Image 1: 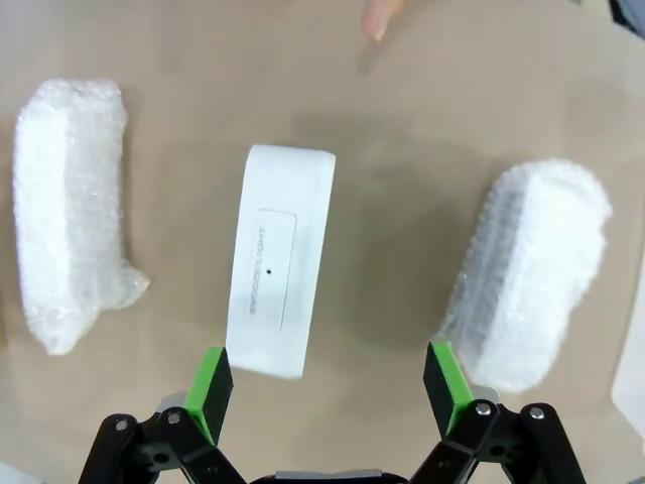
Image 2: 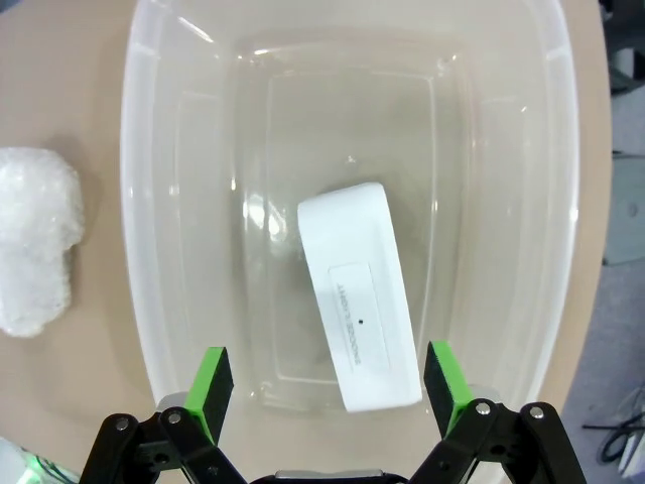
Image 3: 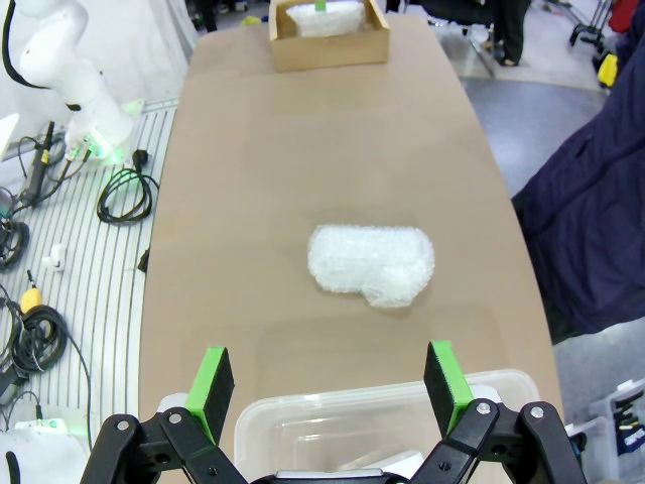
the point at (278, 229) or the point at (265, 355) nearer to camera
The nearer to the camera, of the point at (278, 229) and the point at (265, 355), is the point at (265, 355).

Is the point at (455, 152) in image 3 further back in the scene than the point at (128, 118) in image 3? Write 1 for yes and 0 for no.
0

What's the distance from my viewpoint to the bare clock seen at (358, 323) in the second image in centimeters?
In camera coordinates, the bare clock seen at (358, 323) in the second image has a depth of 19cm.

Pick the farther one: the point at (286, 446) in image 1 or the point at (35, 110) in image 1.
Of the point at (286, 446) in image 1 and the point at (35, 110) in image 1, the one sitting further away is the point at (286, 446) in image 1.

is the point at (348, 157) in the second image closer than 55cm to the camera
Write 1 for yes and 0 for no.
1

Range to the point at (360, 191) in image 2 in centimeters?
The depth of the point at (360, 191) in image 2 is 18cm.

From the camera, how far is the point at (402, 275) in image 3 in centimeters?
Along the camera's viewing axis, the point at (402, 275) in image 3 is 43cm out.

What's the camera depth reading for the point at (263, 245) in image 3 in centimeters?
The photo places the point at (263, 245) in image 3 at a depth of 54cm.

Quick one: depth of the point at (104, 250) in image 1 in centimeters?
The photo places the point at (104, 250) in image 1 at a depth of 22cm.

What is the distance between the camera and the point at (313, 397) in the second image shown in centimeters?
The distance from the camera to the point at (313, 397) in the second image shown is 29cm.

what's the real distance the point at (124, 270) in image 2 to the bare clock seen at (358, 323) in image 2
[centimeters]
The distance separating the point at (124, 270) in image 2 and the bare clock seen at (358, 323) in image 2 is roughly 21cm.

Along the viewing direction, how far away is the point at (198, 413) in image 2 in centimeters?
The scene depth at the point at (198, 413) in image 2 is 10cm.

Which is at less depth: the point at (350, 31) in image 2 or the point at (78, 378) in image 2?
Between the point at (350, 31) in image 2 and the point at (78, 378) in image 2, the one more in the foreground is the point at (350, 31) in image 2.

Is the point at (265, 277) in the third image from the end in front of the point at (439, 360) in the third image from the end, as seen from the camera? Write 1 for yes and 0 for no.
0

